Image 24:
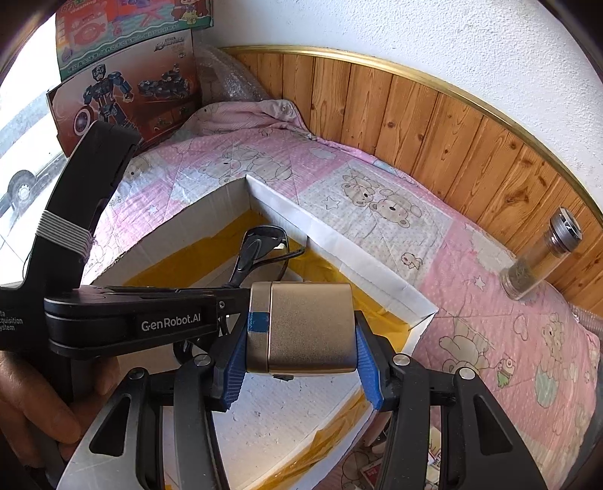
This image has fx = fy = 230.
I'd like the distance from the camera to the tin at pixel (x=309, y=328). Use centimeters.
approx. 10.4 centimeters

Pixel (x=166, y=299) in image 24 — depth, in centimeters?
approx. 8.1 centimeters

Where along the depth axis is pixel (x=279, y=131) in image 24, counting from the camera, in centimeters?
approx. 52.0 centimeters

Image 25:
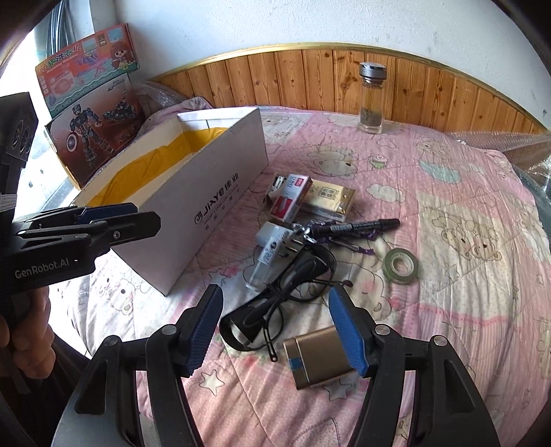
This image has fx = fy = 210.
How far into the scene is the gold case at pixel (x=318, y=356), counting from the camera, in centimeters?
approx. 14.6 centimeters

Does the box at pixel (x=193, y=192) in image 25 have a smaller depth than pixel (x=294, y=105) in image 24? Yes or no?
yes

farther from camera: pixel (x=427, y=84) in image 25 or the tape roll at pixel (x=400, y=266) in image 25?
pixel (x=427, y=84) in image 25

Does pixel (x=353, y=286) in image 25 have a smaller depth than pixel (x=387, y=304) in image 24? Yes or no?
no

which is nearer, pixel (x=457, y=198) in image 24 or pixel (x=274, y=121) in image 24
pixel (x=457, y=198) in image 24

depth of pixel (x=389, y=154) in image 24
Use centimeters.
approx. 44.0 centimeters

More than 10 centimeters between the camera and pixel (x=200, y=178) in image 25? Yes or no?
yes

